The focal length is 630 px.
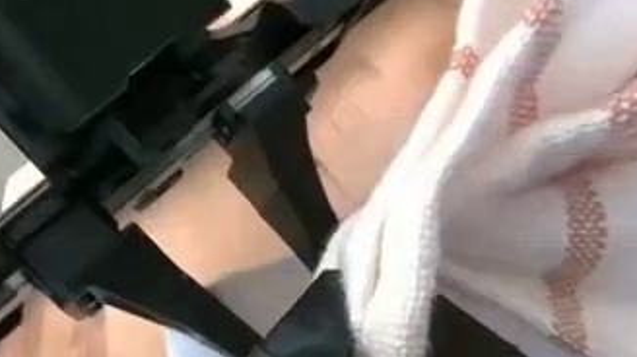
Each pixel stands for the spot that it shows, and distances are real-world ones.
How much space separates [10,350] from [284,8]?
0.254 metres

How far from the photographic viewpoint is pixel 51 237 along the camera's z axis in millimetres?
173

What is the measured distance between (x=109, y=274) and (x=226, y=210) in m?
0.130

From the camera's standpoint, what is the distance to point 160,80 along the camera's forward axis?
0.183 m

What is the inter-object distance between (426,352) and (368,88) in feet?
0.781

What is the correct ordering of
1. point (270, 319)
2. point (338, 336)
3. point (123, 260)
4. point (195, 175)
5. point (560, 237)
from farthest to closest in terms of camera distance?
point (195, 175)
point (270, 319)
point (123, 260)
point (560, 237)
point (338, 336)

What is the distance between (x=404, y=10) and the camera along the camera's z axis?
0.335m

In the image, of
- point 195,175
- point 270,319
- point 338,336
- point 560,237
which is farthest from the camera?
point 195,175

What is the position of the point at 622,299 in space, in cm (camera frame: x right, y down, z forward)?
(6.1, 2.4, 12.6)

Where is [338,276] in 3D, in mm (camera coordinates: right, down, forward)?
(3, 15, 97)

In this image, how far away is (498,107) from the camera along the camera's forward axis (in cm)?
11.4

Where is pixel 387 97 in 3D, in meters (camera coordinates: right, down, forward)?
(0.032, -0.037, 0.291)

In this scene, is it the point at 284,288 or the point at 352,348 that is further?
the point at 284,288

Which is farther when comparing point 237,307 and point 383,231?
point 237,307

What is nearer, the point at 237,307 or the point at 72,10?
the point at 72,10

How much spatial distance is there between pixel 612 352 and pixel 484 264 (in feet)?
0.106

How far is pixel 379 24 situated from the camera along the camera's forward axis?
341mm

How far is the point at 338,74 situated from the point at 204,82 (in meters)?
0.147

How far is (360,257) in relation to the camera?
9.3 centimetres

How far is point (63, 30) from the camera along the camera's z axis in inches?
5.51

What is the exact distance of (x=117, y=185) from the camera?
186 mm

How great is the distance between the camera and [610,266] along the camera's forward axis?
0.408 ft

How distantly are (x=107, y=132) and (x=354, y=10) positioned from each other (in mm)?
98
